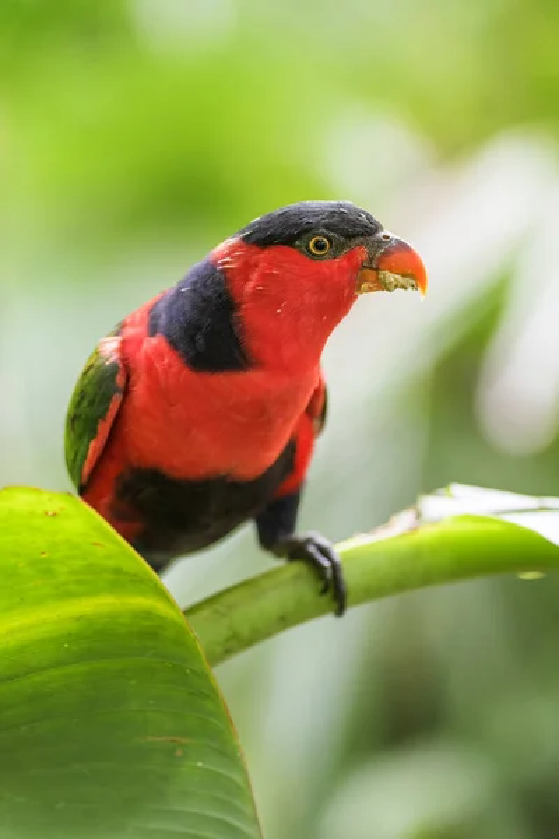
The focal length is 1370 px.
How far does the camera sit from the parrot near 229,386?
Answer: 43cm
